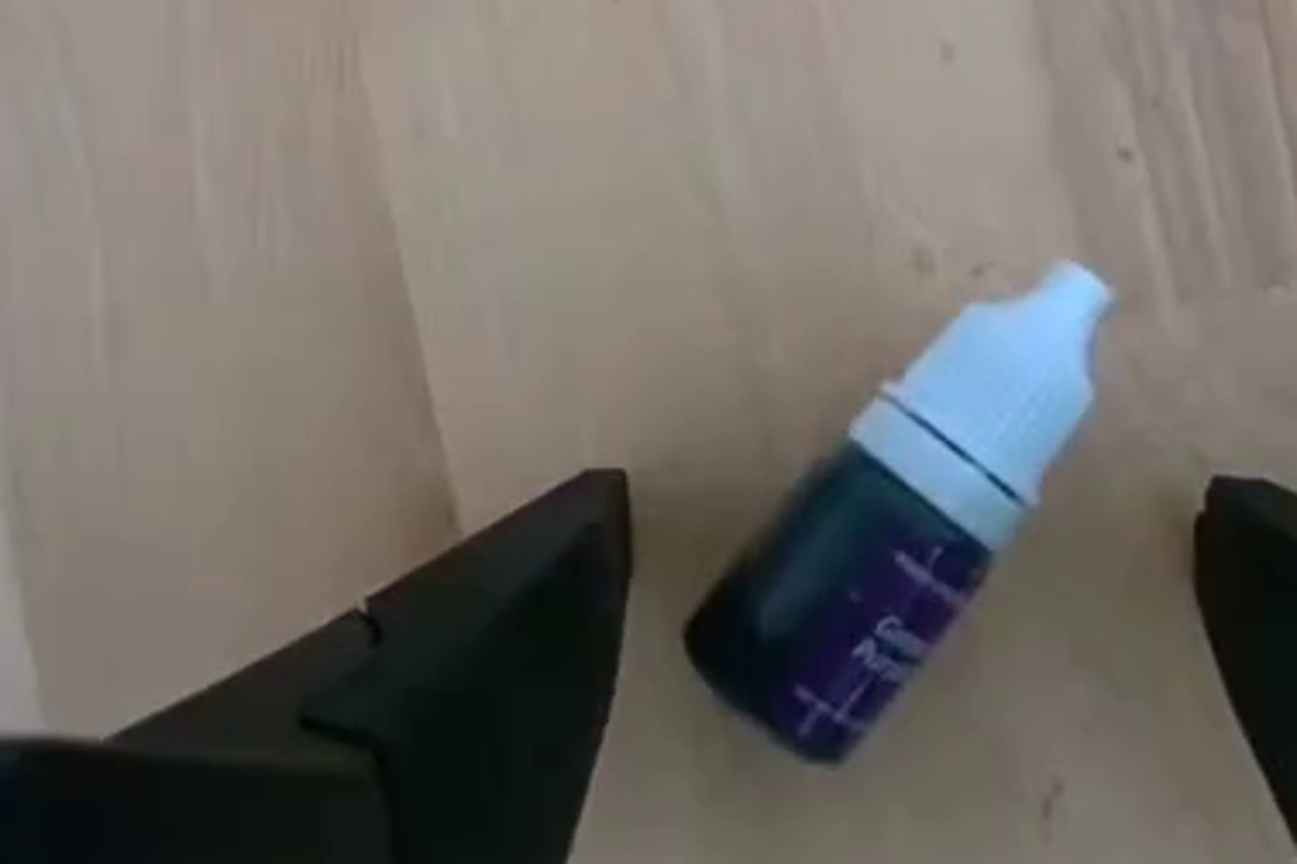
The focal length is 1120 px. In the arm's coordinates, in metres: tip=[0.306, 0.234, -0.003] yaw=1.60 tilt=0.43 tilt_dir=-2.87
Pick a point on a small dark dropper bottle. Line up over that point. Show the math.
Small dark dropper bottle: at (899, 562)
Where the gripper would land: (904, 512)
Error right in the image ≈ 0.000 m
Error up in the image ≈ -0.004 m
Image right, in the arm's axes = (cos(yaw), sin(yaw)) = (cos(1.60), sin(1.60)) = (-0.029, 1.000)
Image up, in the arm's axes = (-sin(yaw), cos(yaw)) = (-1.000, -0.029)
Move = error right × image right + error up × image up = 0.000 × (-0.029, 1.000) + (-0.004) × (-1.000, -0.029) = (0.004, 0.000) m
New position = tip + move = (0.306, 0.234) + (0.004, 0.000) = (0.310, 0.234) m
Distance to move = √(0.004² + 0.000²) = 0.004 m
Lined up before the move (within 0.02 m)? 0.004 < 0.02, so yes
